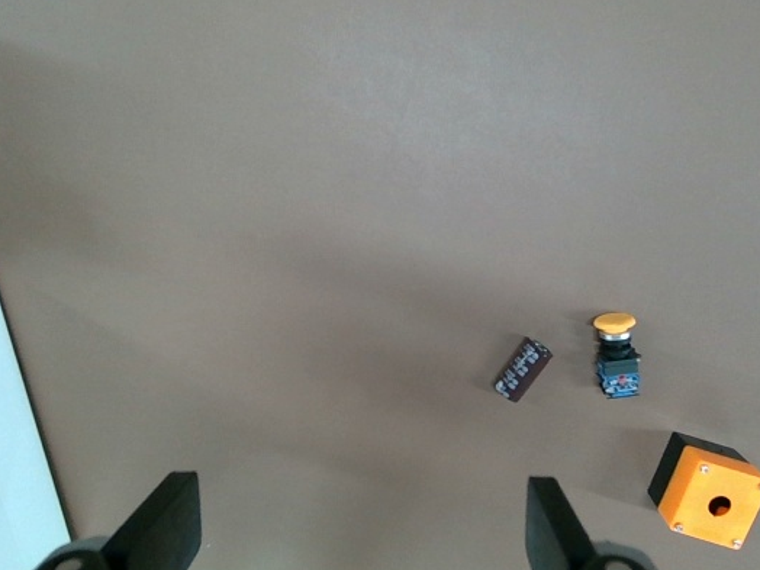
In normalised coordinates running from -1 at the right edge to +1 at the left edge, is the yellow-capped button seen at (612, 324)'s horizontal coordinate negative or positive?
negative

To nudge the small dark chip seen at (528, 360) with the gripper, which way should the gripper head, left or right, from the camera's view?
right

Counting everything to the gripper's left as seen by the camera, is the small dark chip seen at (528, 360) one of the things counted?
no

